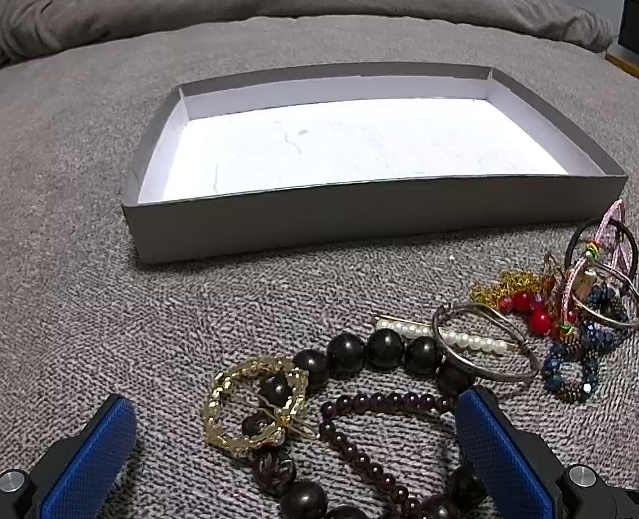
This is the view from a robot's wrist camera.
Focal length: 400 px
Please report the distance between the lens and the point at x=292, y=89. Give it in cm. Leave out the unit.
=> 31.3
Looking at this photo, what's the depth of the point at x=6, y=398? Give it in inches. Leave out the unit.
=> 4.6
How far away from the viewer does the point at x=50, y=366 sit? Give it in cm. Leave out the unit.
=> 13.3
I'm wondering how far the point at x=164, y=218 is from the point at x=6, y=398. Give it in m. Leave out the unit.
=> 0.106
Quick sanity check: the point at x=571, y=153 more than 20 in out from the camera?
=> no
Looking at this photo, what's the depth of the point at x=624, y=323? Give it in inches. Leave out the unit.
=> 5.5
